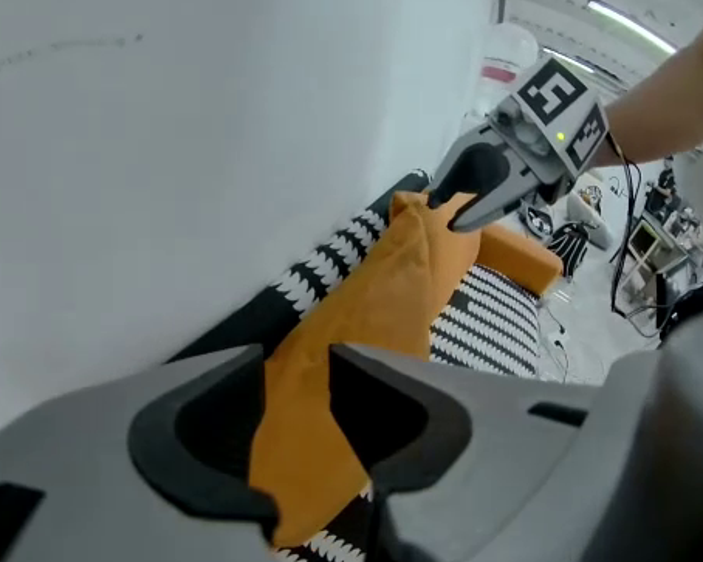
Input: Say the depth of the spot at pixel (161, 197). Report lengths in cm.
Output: approx. 13.1 cm
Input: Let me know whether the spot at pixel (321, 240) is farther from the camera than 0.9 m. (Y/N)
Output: N
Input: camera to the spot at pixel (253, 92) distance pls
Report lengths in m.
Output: approx. 0.145 m
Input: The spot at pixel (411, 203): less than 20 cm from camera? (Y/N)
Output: N
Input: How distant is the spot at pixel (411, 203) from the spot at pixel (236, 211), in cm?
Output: approx. 34.6 cm
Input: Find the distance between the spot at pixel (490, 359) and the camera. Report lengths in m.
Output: approx. 0.643 m
